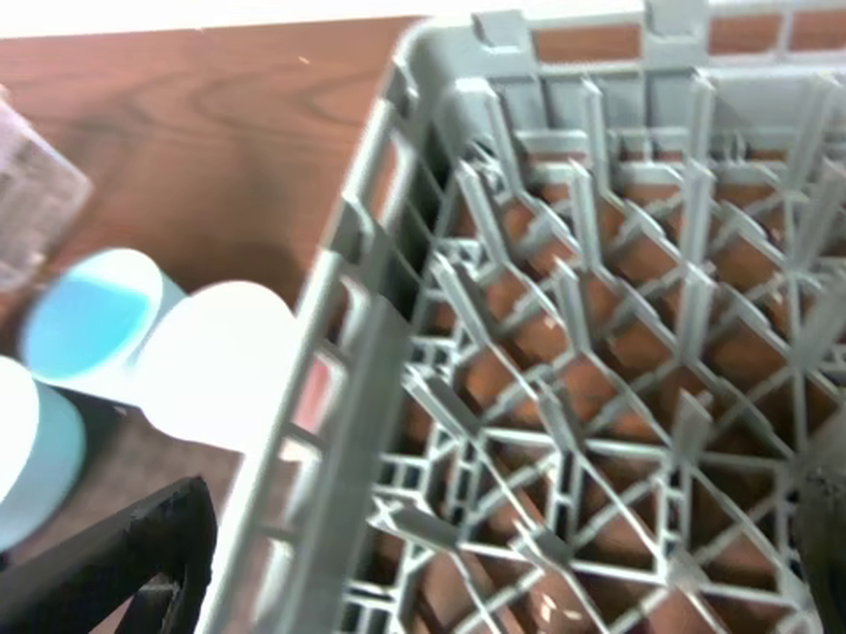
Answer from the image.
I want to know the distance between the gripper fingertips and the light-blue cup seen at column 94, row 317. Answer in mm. About 317 millimeters.
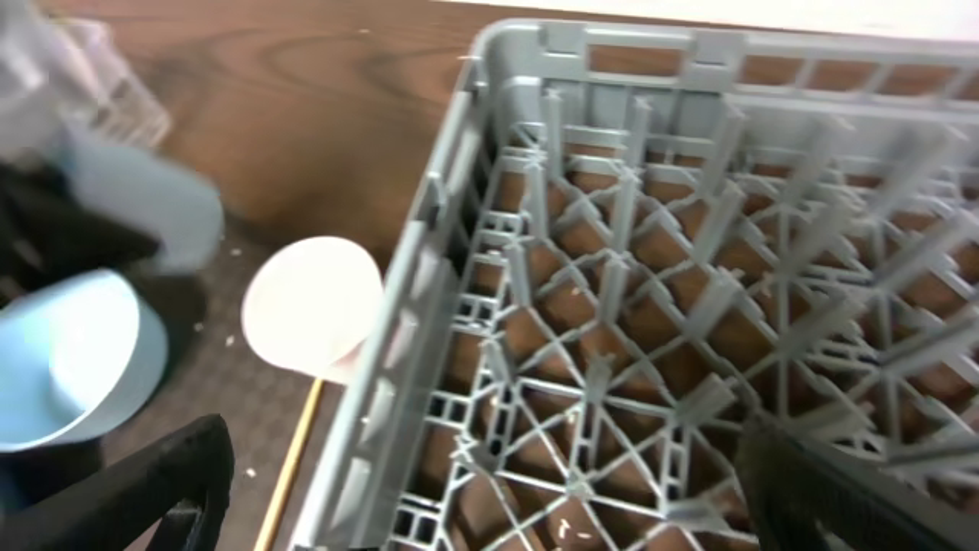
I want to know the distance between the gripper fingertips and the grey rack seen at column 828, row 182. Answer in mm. About 356 millimeters.
